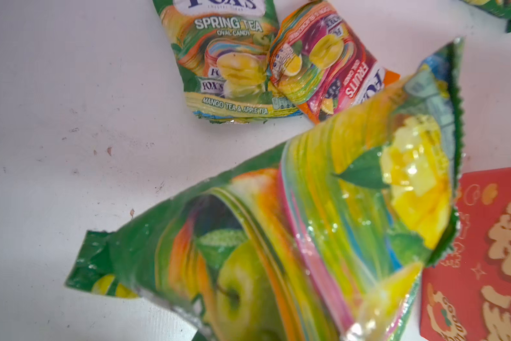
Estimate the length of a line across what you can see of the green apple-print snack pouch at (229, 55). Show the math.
Actual size ≈ 9.9 cm
Edge pixels: (179, 68), (269, 46)
Size in the image = √((269 − 179)² + (68 − 46)²) = 93 px
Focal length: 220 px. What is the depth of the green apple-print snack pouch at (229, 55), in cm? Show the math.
Distance from the camera = focal length × actual size ÷ size in the image = 220 × 9.9 ÷ 93 = 23.4 cm
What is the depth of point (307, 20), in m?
0.24
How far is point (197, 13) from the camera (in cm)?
21.4
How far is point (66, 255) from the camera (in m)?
0.21
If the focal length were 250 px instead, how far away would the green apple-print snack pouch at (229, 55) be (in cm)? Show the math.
Distance from the camera = focal length × actual size ÷ size in the image = 250 × 9.9 ÷ 93 = 26.6 cm
